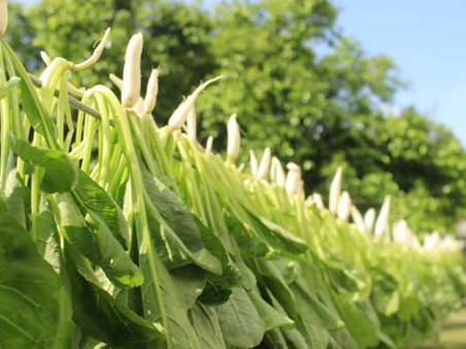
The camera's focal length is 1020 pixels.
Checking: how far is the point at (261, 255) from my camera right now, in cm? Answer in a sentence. Relative to the camera, the point at (261, 255) sits at a depth of 214.1 centimetres.
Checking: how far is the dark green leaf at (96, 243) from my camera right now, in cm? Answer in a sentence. Relative to the camera, the dark green leaf at (96, 243) sits at a depth of 143.7 centimetres.
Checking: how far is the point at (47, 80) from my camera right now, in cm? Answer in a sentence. Relative to the camera, the point at (47, 80) sits at a depth of 173.6 centimetres.
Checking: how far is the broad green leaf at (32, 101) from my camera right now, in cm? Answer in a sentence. Relative to the camera, the broad green leaf at (32, 101) sits at a depth of 157.1 centimetres.
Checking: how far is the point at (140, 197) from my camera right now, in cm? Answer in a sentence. Relative to the camera, the point at (140, 197) sits at a depth of 166.1 centimetres.
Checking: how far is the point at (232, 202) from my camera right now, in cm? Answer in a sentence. Relative to the camera, the point at (232, 202) sits at a depth of 234.6 centimetres.
